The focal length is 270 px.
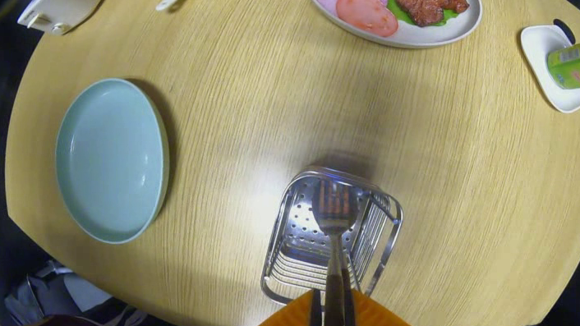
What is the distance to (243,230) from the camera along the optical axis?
266mm

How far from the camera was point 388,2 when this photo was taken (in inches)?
8.87

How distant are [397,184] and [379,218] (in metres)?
0.042

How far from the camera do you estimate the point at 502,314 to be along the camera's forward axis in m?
0.226

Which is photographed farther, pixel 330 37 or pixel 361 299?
pixel 330 37

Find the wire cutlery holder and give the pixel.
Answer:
[367, 252]

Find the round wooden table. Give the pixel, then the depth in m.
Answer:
(260, 92), 0.258 m

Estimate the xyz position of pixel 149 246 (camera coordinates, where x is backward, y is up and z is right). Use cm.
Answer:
(-28.2, -11.0, -17.5)

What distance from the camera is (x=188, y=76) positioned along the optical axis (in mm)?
267

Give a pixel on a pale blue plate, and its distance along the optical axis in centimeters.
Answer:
(111, 159), 27.9 centimeters

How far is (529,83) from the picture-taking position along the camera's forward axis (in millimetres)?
212

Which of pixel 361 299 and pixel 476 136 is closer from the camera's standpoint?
pixel 361 299

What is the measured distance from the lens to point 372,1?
0.724 feet

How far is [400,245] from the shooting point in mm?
244

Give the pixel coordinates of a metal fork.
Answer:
(334,211)

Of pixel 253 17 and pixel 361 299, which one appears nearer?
pixel 361 299

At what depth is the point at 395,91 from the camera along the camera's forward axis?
0.788ft

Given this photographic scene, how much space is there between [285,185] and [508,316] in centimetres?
38.3

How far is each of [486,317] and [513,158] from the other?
0.249 m

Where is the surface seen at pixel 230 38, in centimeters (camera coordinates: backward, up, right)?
(-25.9, 15.5, -6.9)

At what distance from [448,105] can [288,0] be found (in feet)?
0.712
